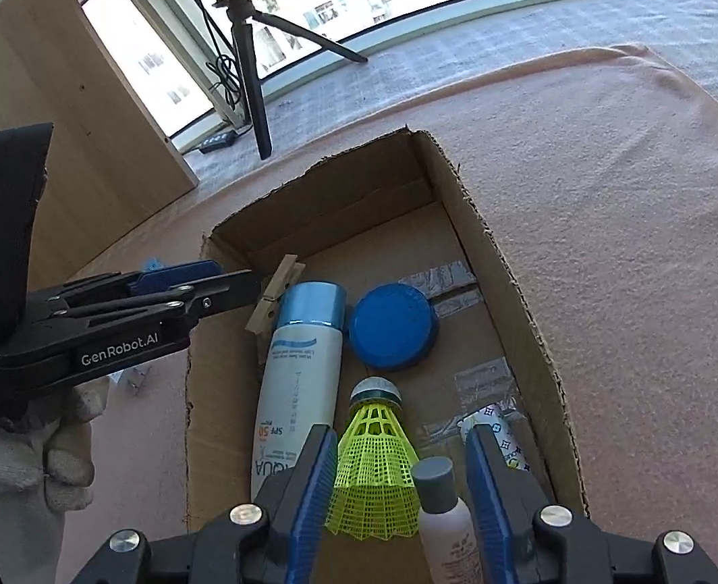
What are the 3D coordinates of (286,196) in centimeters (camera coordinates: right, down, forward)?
(-5.0, -6.5, 27.6)

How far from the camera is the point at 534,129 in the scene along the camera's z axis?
293 mm

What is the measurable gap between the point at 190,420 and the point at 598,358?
8.49 inches

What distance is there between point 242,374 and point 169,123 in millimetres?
531

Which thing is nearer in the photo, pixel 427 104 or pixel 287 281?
pixel 287 281

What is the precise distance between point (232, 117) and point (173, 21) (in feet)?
0.56

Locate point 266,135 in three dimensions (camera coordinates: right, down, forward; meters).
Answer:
(-0.107, -0.178, 0.441)

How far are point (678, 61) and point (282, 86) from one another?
497 millimetres

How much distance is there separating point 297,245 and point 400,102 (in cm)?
19.4

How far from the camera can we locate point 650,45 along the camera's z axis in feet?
1.00

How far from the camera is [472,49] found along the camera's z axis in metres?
0.41

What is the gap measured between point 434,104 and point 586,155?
162 millimetres

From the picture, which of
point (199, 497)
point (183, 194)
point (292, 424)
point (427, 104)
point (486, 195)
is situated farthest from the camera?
point (183, 194)

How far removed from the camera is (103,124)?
0.42 metres

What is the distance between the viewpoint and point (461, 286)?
238mm

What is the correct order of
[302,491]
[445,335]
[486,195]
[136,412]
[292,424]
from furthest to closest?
1. [136,412]
2. [486,195]
3. [445,335]
4. [292,424]
5. [302,491]

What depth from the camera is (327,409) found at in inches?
8.40

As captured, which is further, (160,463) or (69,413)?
(160,463)

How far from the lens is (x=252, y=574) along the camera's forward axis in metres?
0.06

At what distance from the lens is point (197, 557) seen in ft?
0.20

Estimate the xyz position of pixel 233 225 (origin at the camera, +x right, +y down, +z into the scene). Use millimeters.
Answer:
(-90, -48, 286)

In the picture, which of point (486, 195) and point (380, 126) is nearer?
point (486, 195)

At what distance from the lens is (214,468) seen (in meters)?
0.20
